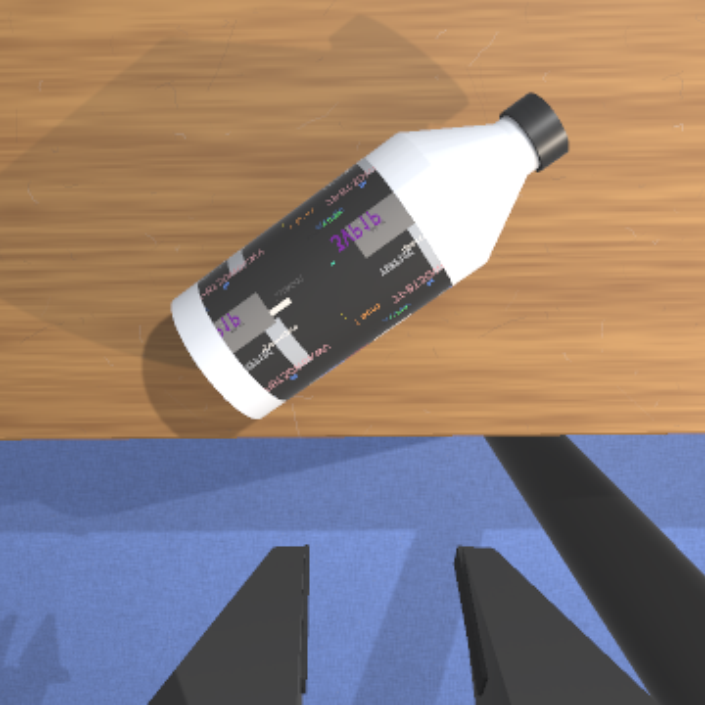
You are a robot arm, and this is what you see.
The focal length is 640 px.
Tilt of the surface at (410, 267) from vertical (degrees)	70
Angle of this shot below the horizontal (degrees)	76
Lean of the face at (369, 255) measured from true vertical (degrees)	86
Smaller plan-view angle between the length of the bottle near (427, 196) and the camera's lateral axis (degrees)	35
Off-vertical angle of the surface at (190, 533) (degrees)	90
